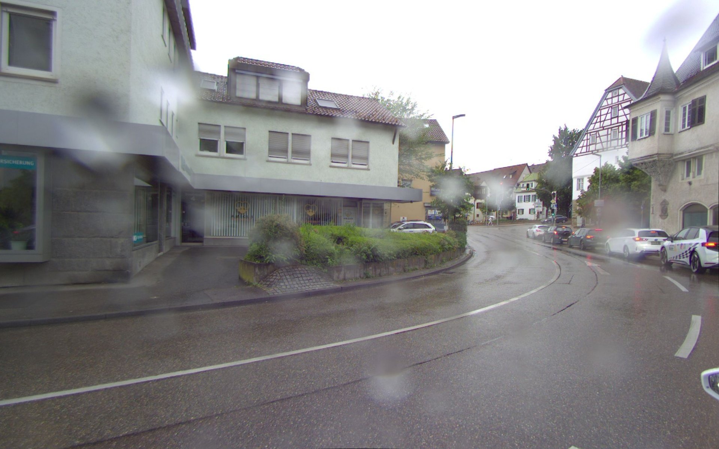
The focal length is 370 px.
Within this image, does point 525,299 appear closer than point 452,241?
Yes

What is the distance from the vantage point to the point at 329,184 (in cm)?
1879

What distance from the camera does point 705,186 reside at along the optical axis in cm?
1998

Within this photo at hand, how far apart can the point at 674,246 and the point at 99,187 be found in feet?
59.8

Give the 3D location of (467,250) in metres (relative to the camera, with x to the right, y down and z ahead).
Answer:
(5.54, 1.17, 19.37)

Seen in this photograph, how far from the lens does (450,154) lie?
2370 cm

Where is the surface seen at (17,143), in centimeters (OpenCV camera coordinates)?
(-717, -167, 767)

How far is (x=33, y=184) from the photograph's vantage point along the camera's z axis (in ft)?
25.5

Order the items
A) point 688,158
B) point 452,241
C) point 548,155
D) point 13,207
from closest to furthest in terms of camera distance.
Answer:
point 13,207 → point 452,241 → point 688,158 → point 548,155

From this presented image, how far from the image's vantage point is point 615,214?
40733mm

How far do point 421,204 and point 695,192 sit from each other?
18.9 meters

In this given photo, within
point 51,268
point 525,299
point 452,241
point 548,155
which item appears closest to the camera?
point 525,299

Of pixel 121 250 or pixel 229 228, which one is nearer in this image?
pixel 121 250

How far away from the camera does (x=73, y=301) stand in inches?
334

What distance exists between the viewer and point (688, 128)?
20.8 m

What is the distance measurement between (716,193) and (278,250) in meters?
22.8

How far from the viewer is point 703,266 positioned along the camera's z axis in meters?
12.5

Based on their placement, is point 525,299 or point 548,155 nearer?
point 525,299

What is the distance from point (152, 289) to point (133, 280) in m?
1.00

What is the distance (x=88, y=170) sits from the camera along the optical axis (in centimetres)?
841

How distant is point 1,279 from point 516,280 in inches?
407

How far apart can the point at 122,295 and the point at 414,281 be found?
880 centimetres

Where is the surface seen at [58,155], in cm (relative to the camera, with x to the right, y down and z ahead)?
(-673, -153, 817)
